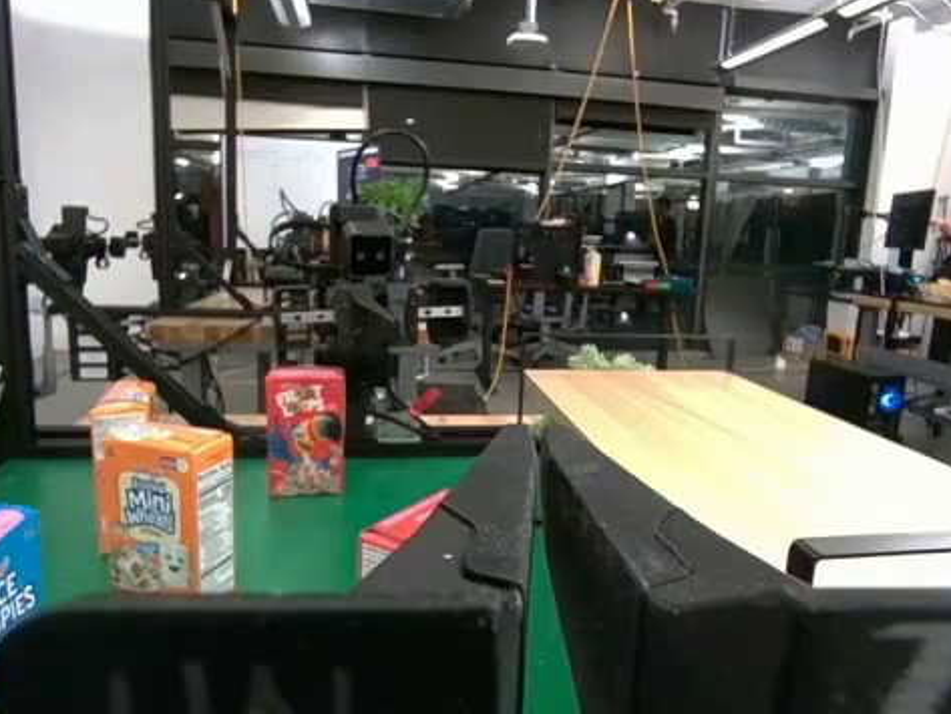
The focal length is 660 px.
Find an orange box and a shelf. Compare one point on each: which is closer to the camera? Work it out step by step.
Orange box: at (165, 507), depth ≈ 42.4 cm
Shelf: at (730, 463), depth ≈ 34.6 cm
Depths: 34.6 < 42.4
Answer: shelf
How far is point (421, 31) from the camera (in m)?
4.51
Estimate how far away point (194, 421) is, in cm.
73.5
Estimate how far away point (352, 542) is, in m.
0.55
